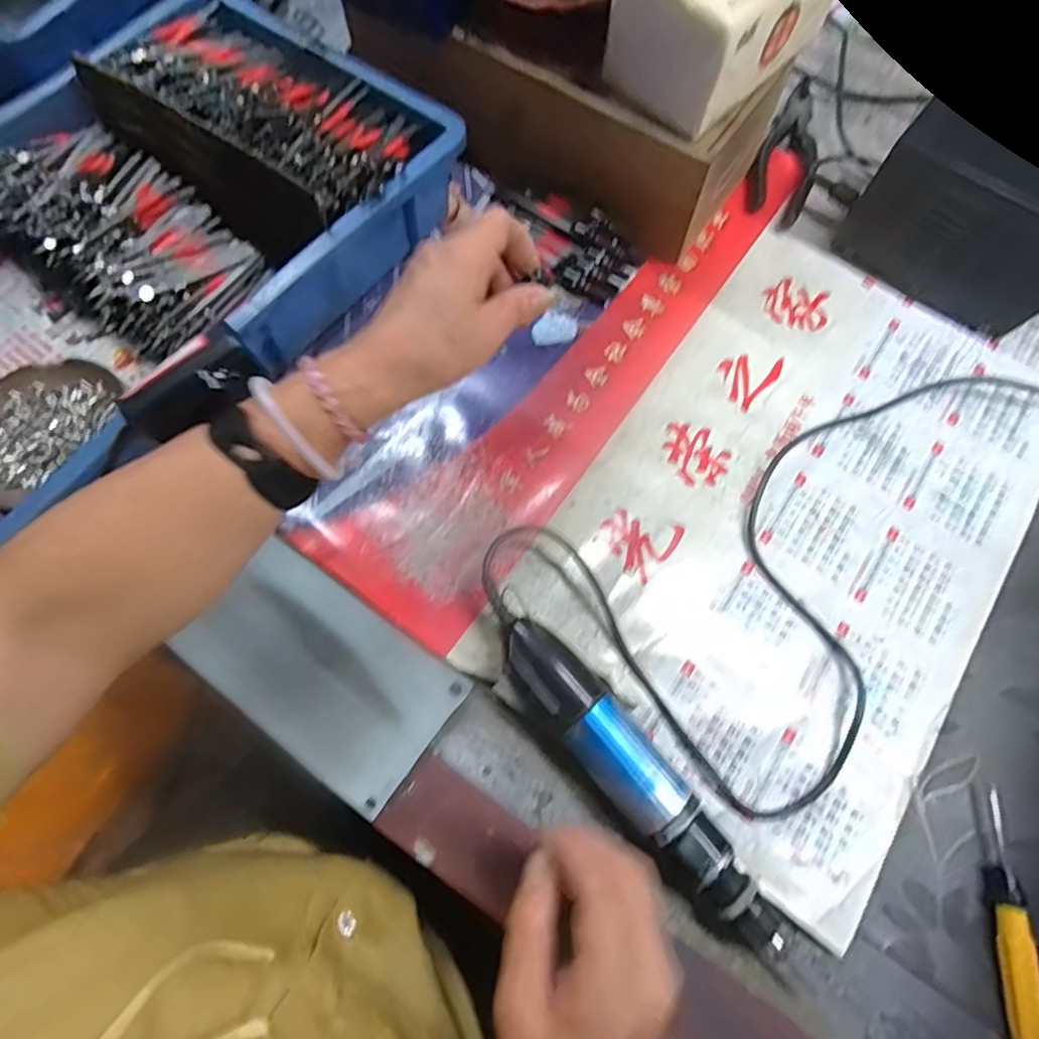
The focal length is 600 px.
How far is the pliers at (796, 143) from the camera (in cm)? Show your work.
Opposite edges: (810, 80), (748, 211)
True size across the line of sight: about 12.8 cm
Size in the image = sqrt((810 - 748)^2 + (211 - 80)^2) = 145 px
Distance from the camera = focal length * true size / size in the image = 600 * 12.8 / 145 = 53.0 cm
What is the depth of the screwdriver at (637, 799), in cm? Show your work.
Opposite edges: (506, 628), (785, 956)
True size across the line of sight: about 24.5 cm
Size in the image = sqrt((785 - 506)^2 + (956 - 628)^2) = 431 px
Distance from the camera = focal length * true size / size in the image = 600 * 24.5 / 431 = 34.1 cm
